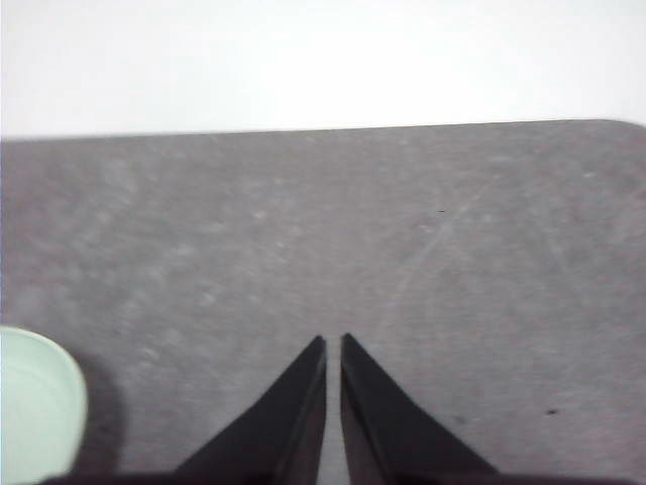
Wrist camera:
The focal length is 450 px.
Question: Which way is the green plate located at <43, 384> from the gripper, left or right? Format: JSON
Answer: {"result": "left"}

Question: How far in front of the tool tip does the green plate located at <43, 384> sit along the tool axis, ignoring sideways offset (mm)? Format: JSON
Answer: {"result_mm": 110}

Question: Up or down from the gripper's aim in the wrist cam: how far to the green plate located at <43, 384> (mm)? Format: JSON Use signs: + is down.
Answer: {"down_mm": 99}

